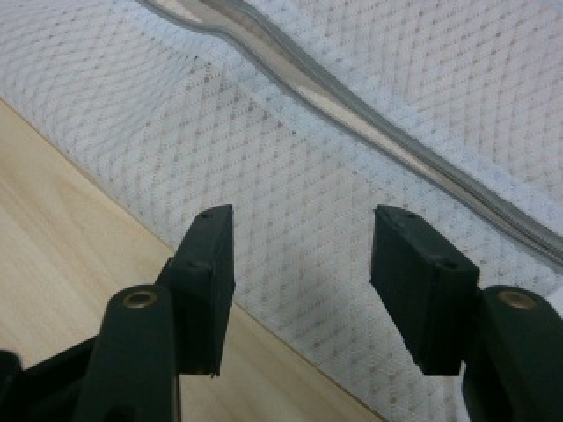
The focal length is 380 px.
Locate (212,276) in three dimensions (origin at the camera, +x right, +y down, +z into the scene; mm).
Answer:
(-13, 12, 71)

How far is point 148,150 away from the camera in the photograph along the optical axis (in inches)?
6.10

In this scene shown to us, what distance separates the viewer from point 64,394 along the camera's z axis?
0.197ft

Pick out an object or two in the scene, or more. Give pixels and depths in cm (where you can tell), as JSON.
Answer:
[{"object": "zipper", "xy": [356, 106], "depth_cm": 15.9}, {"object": "mesh", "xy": [312, 176]}]

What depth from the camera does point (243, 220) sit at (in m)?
0.14

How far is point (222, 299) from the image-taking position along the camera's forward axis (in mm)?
82

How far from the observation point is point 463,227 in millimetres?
143

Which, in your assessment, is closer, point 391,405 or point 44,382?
point 44,382

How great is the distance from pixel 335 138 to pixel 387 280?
0.08 m

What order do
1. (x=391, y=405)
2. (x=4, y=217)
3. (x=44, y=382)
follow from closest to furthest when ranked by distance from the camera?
(x=44, y=382) → (x=391, y=405) → (x=4, y=217)

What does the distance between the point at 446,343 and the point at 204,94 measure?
0.13 meters

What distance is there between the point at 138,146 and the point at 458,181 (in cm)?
12.8

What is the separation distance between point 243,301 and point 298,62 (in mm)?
103

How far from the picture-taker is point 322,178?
150 mm

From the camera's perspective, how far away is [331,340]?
0.431 feet

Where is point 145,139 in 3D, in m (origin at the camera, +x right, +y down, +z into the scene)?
(-0.056, -0.030, 0.157)

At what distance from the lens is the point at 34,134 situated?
0.16m

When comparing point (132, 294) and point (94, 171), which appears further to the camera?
point (94, 171)
